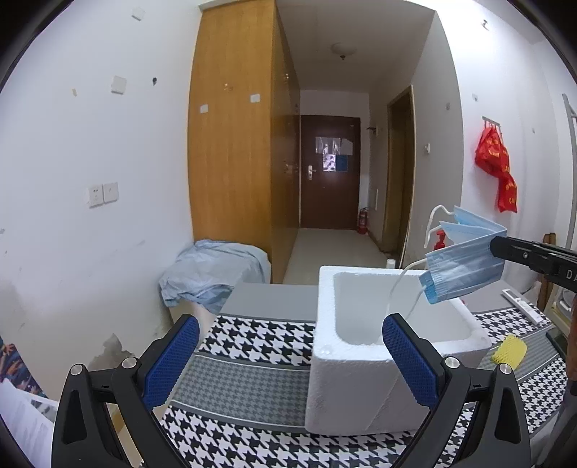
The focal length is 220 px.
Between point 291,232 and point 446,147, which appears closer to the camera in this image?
point 446,147

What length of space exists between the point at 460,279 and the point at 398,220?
9.308ft

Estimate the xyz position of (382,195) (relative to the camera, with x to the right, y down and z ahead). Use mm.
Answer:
(1293, -769, 2848)

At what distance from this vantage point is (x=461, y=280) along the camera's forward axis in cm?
15.0

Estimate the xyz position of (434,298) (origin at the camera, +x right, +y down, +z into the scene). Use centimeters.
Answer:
(12.5, 4.2, 16.1)

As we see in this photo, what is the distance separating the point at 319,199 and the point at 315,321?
3554 mm

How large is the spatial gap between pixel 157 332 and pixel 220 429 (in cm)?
113.5

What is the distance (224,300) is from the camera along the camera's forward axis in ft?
3.54

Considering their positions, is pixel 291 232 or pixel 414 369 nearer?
pixel 414 369

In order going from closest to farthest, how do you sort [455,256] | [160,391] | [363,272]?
1. [160,391]
2. [455,256]
3. [363,272]

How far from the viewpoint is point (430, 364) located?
0.06 meters

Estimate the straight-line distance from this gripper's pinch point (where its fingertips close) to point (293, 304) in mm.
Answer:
388

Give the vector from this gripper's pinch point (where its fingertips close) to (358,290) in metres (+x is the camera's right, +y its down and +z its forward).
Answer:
(0.096, 0.022, 0.168)

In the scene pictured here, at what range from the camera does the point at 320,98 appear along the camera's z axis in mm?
3194

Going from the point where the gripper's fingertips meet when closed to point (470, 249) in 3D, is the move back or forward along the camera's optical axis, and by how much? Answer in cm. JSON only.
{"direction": "forward", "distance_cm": 1.9}

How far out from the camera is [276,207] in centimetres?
161.7

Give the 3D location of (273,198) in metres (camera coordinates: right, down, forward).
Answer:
(-0.114, -0.355, 1.491)

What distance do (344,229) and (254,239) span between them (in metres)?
2.76

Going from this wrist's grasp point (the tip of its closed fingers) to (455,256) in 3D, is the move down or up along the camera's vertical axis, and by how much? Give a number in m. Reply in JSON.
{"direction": "up", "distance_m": 0.029}

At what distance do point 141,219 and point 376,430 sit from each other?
1225 millimetres

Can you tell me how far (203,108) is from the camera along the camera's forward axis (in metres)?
1.19

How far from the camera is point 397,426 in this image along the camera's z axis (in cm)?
18.4

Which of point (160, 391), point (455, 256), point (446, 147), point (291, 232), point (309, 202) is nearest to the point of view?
point (160, 391)

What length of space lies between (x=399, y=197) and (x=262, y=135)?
2.06 meters

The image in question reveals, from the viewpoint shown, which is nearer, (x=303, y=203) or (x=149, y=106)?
(x=149, y=106)

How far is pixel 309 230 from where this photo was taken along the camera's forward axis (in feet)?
12.84

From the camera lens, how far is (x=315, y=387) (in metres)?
0.17
